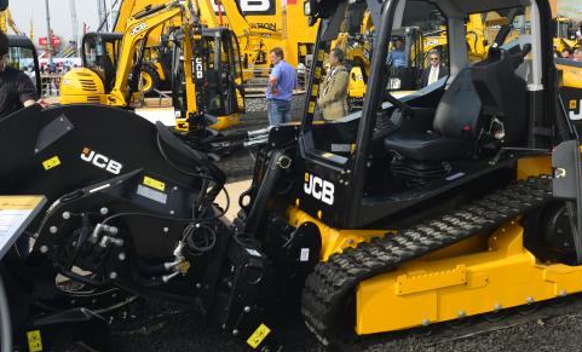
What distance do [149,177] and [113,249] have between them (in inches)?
17.1

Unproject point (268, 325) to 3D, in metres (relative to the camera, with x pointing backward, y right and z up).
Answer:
(-3.27, -0.13, -0.82)

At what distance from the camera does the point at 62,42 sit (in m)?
61.1

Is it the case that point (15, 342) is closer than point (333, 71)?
Yes

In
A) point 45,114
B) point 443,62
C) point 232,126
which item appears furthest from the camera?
point 232,126

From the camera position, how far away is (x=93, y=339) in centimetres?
326

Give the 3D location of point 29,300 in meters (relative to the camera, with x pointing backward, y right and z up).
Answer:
(-3.10, -1.35, -0.64)

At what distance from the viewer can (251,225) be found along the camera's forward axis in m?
3.71

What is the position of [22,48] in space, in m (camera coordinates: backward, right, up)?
(-8.80, -3.98, 1.88)

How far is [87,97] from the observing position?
11433 millimetres

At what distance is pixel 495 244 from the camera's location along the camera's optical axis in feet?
11.8

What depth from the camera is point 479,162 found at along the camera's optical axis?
3.60m

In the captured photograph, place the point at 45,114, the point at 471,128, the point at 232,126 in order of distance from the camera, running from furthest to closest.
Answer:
the point at 232,126
the point at 471,128
the point at 45,114

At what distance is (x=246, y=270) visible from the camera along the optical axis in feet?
10.4

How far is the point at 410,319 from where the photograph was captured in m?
3.34

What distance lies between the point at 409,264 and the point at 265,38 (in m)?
20.3

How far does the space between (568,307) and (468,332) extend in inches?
30.4

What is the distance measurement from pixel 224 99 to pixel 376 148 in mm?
8181

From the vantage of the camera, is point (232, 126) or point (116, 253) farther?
point (232, 126)

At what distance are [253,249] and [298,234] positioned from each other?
303mm

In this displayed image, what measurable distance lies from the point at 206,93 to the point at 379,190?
8433 mm

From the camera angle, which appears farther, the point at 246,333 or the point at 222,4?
the point at 222,4

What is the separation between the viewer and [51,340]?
3.11 m
